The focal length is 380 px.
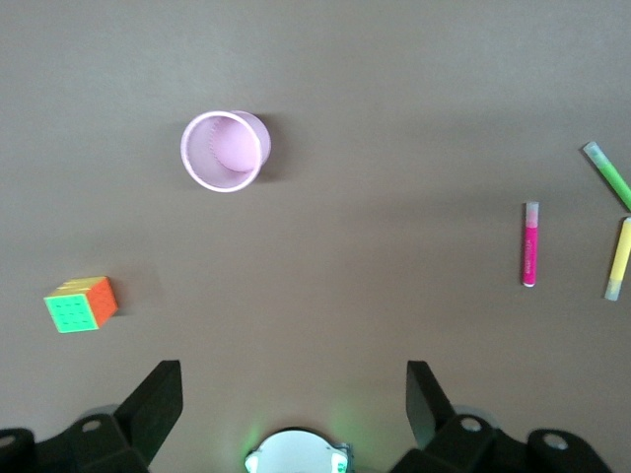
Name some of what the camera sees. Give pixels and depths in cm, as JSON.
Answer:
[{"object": "pink marker", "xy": [531, 245], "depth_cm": 55.5}, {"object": "pink cup", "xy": [225, 150], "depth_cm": 51.7}, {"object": "coloured cube", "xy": [82, 304], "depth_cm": 54.5}]

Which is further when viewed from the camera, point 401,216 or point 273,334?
point 273,334

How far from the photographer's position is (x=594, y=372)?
0.637 m

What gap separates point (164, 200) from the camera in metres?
0.549

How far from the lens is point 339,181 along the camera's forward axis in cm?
53.5

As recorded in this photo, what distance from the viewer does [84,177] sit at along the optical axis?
1.771 feet

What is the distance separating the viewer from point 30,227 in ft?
1.862

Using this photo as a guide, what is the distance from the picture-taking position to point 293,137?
0.515m

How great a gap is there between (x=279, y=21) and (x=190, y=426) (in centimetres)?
68.1

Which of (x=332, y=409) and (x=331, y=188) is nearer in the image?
(x=331, y=188)

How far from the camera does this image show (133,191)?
54.5cm

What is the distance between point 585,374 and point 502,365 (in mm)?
143

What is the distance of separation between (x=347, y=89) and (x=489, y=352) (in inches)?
18.59

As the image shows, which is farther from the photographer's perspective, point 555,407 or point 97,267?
point 555,407

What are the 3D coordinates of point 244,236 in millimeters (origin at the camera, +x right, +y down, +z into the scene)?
(-110, -6, 566)

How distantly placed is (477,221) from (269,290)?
32.7 cm

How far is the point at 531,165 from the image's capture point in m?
0.521

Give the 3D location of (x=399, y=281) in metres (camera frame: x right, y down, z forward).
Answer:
(0.125, 0.062, 0.586)
